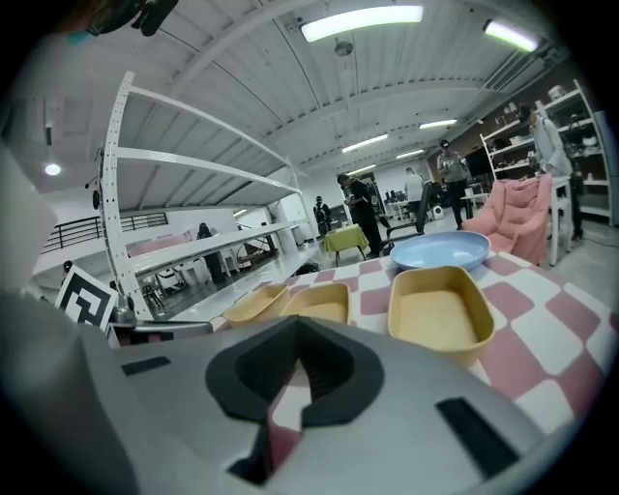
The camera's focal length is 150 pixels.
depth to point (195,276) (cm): 403.4
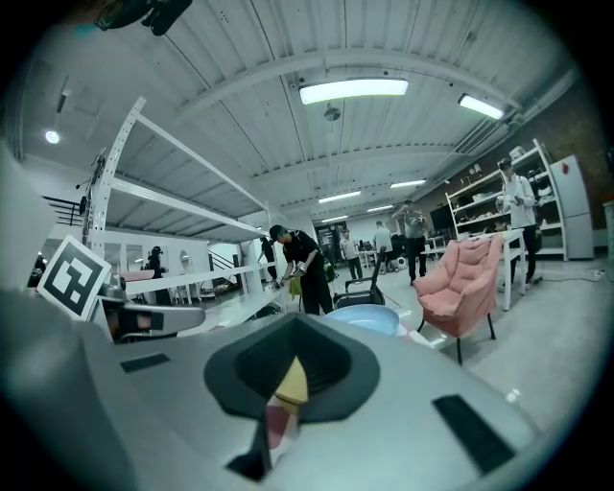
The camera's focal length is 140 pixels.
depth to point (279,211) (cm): 467.5
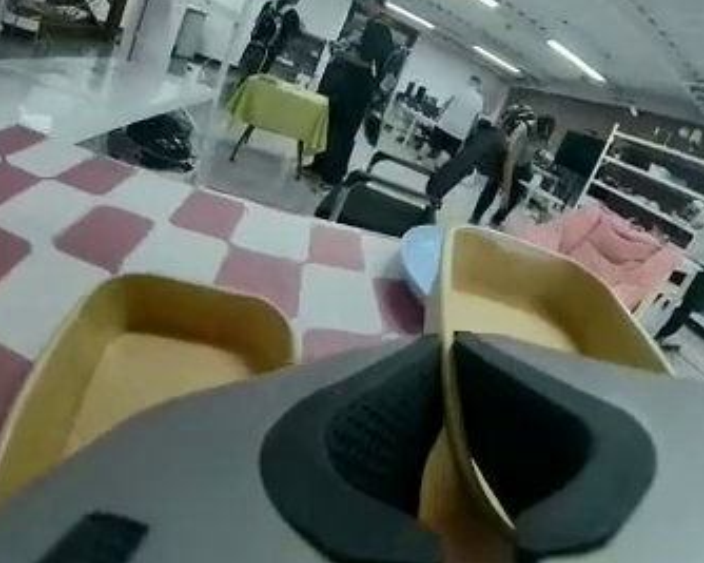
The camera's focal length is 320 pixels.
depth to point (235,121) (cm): 212.4
